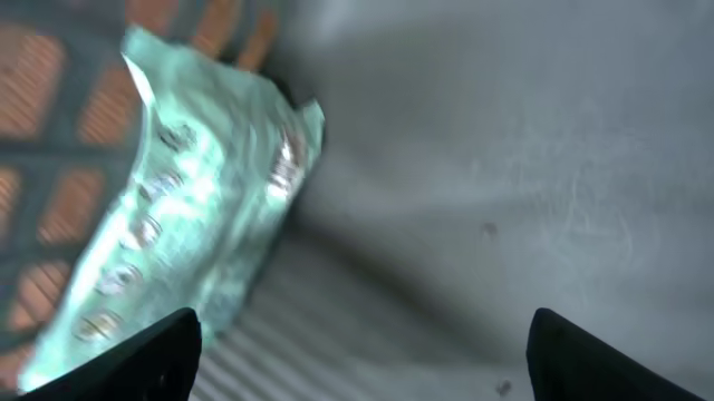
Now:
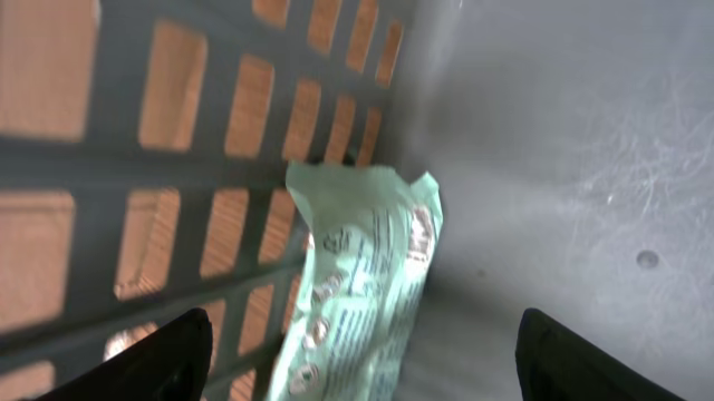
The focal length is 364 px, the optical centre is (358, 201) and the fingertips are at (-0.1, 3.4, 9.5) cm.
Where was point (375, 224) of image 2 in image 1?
[232, 131]
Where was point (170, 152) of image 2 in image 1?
out of view
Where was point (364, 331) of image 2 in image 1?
[204, 245]
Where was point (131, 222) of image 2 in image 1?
out of view
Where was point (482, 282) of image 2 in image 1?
[345, 226]
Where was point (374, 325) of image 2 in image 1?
[217, 242]
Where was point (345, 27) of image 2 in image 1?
out of view
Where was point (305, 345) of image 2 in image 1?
[123, 244]
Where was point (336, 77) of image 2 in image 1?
out of view
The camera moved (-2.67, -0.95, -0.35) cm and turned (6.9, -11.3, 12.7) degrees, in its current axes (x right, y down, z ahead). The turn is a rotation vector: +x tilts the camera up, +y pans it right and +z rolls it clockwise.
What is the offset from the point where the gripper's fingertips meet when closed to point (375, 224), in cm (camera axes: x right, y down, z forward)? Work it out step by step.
In image 1: (232, 131)
Lens distortion: small
With the camera's turn undone = (232, 131) rotated by (-6.9, 11.3, -12.7) degrees = (302, 198)
Parallax in x = 302 − 375 = -73 px
Pixels from centre = 302 − 358 = -56 px
Depth = (focal length × move right − pixels from centre × move ahead) / parallax = (364 × (-2.67) − (-56) × (-0.35)) / (-73) = (-971.88 − 19.6) / (-73) = -991.48 / (-73) = 13.6 cm
Right of the camera = (x − centre x) × depth / focal length = (375 − 358) × 13.6 / 364 = 0.6 cm
Down from the camera = (y − centre y) × depth / focal length = (224 − 201) × 13.6 / 364 = 0.9 cm
From the fingertips = (right, down, depth) − fingertips = (0.6, 0.9, 13.6) − (-0.1, 3.4, 9.5) = (0.7, -2.5, 4.1) cm
Would closing now pinch that exact spot? no
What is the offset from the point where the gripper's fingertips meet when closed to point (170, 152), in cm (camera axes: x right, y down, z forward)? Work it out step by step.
In image 1: out of view, so can't triangulate
Estimated depth ≈ 8.3 cm
Right of the camera = (x − centre x) × depth / focal length = (170 − 358) × 8.3 / 364 = -4.3 cm
Down from the camera = (y − centre y) × depth / focal length = (152 − 201) × 8.3 / 364 = -1.1 cm
From the fingertips = (right, down, depth) − fingertips = (-4.3, -1.1, 8.3) − (-0.1, 3.4, 9.5) = (-4.2, -4.5, -1.2) cm
Would closing now pinch that exact spot? no
